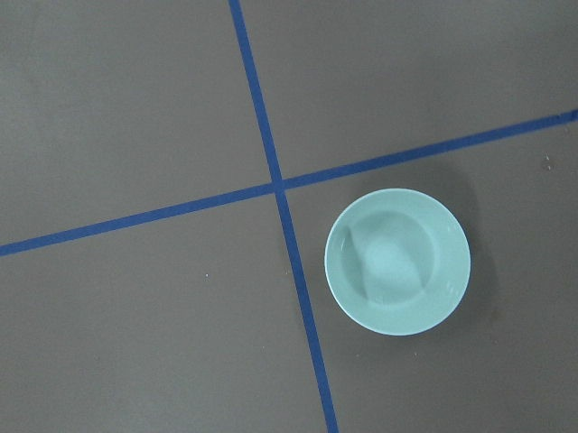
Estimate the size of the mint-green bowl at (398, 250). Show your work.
True size ≈ 12.9 cm
Edges: (397, 188), (397, 335)
Size in the image = 335 − 188 = 147 px
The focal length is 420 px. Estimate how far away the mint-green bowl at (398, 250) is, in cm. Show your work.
Distance from the camera = focal length × true size / size in the image = 420 × 12.9 / 147 = 36.9 cm
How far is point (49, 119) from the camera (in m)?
0.408
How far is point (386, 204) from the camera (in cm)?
38.7
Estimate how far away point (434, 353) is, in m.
0.390
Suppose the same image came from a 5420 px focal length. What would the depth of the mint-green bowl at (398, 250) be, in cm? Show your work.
Distance from the camera = focal length × true size / size in the image = 5420 × 12.9 / 147 = 475.6 cm
